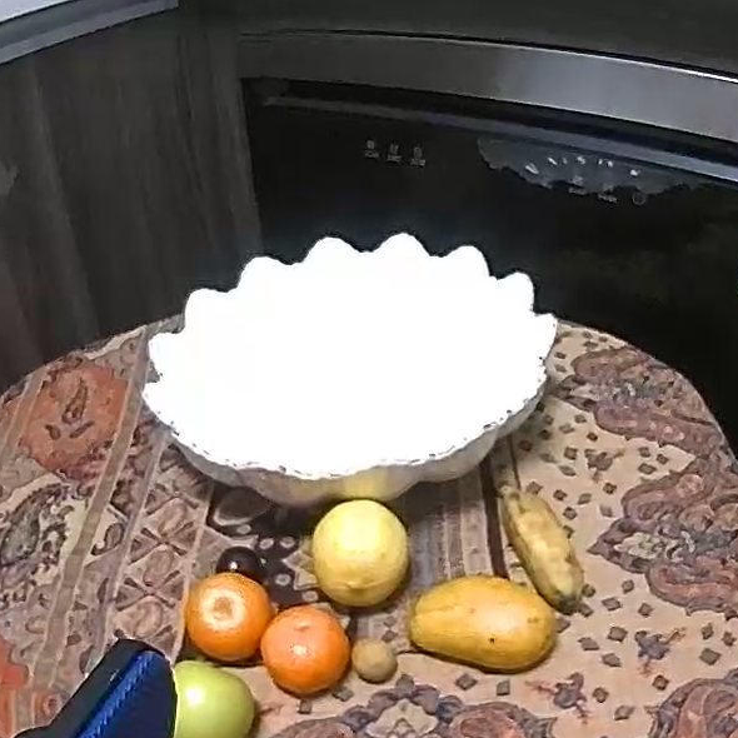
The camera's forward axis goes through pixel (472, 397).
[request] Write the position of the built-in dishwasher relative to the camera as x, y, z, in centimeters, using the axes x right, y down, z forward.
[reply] 4.8, -20.5, 64.9
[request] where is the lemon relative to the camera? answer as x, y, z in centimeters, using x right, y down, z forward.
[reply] -6.6, 6.9, 40.0
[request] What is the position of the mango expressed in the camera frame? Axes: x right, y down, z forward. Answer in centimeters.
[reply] -0.1, 10.2, 37.8
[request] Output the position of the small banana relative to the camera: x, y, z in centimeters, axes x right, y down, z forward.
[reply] 3.1, 7.3, 42.8
